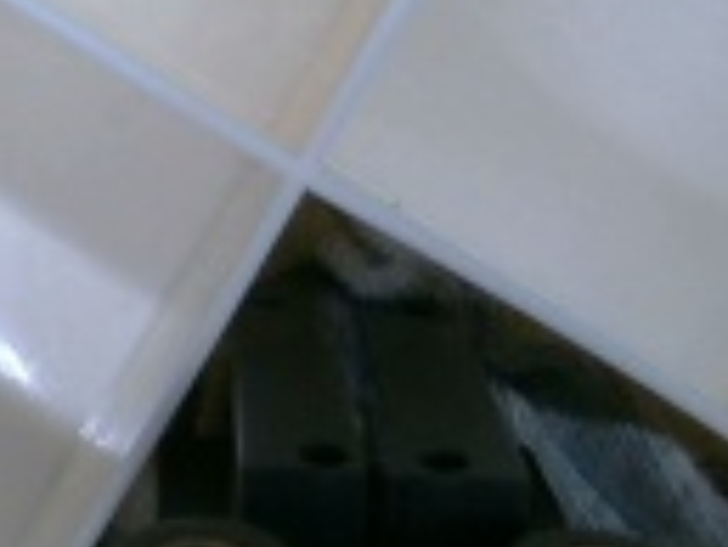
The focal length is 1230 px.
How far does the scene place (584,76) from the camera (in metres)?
0.128

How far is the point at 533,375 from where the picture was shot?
3.85 inches

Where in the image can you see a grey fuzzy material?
[696,504]

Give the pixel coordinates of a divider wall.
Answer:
(166, 391)

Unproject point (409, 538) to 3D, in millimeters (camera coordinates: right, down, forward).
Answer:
(3, 17, 77)

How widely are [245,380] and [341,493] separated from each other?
14 mm

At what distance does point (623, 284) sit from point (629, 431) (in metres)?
0.039

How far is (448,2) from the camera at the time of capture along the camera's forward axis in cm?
12.5

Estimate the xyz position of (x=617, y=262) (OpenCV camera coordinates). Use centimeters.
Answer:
(2.6, -0.1, 13.1)

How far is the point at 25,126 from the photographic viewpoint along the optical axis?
12.3 cm

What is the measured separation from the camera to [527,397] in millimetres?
98

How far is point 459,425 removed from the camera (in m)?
0.082

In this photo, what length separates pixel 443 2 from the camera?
125 mm

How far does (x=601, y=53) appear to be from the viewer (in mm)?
128

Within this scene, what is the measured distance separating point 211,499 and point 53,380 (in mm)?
49
